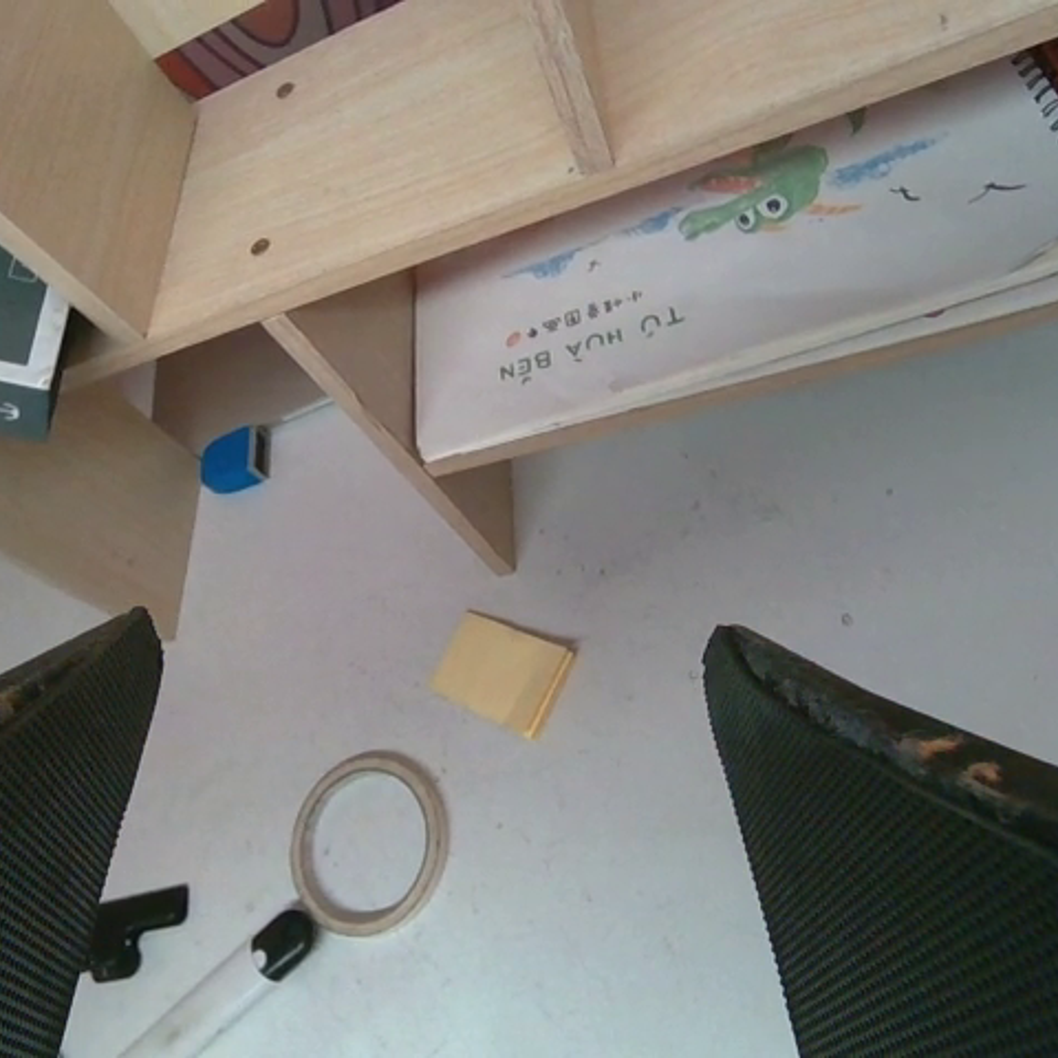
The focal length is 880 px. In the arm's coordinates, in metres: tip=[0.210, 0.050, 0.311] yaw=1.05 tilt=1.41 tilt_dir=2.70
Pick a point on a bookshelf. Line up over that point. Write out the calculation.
Bookshelf: pixel (278, 203)
Where the gripper would land: (731, 885)
Gap right in the image ≈ -0.098 m
Gap up in the image ≈ 0.221 m
Image right, in the arm's axes = (cos(yaw), sin(yaw)) = (cos(1.05), sin(1.05)) = (0.498, 0.867)
Image up, in the arm's axes = (-sin(yaw), cos(yaw)) = (-0.867, 0.498)
Move = gap right × image right + gap up × image up = -0.098 × (0.498, 0.867) + 0.221 × (-0.867, 0.498) = (-0.240, 0.025) m
New position = tip + move = (0.210, 0.050) + (-0.240, 0.025) = (-0.030, 0.075) m
Distance to move = √((-0.240)² + 0.025²) = 0.241 m
Lined up already (within 0.02 m)? 0.241 ≥ 0.02, so no
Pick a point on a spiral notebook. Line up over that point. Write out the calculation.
Spiral notebook: pixel (832, 241)
Where the gripper would land: (731, 885)
Gap right in the image ≈ 0.095 m
Gap up in the image ≈ 0.222 m
Image right, in the arm's axes = (cos(yaw), sin(yaw)) = (cos(1.05), sin(1.05)) = (0.498, 0.867)
Image up, in the arm's axes = (-sin(yaw), cos(yaw)) = (-0.867, 0.498)
Move = gap right × image right + gap up × image up = 0.095 × (0.498, 0.867) + 0.222 × (-0.867, 0.498) = (-0.145, 0.193) m
New position = tip + move = (0.210, 0.050) + (-0.145, 0.193) = (0.065, 0.243) m
Distance to move = √((-0.145)² + 0.193²) = 0.241 m
Lined up already (within 0.02 m)? 0.241 ≥ 0.02, so no
